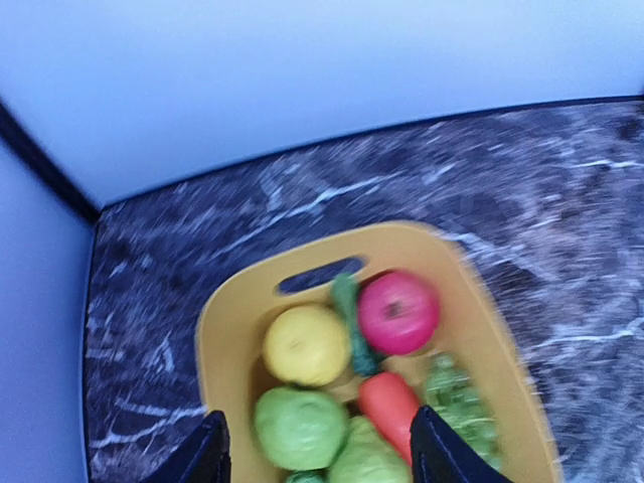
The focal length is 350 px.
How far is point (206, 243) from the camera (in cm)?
42.1
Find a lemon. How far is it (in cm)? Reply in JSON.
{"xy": [307, 346], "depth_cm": 26.9}
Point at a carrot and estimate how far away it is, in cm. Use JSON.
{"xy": [387, 401], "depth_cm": 26.4}
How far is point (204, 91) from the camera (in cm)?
40.0
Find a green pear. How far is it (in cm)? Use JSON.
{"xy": [367, 460], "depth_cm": 22.3}
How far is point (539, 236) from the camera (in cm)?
36.0
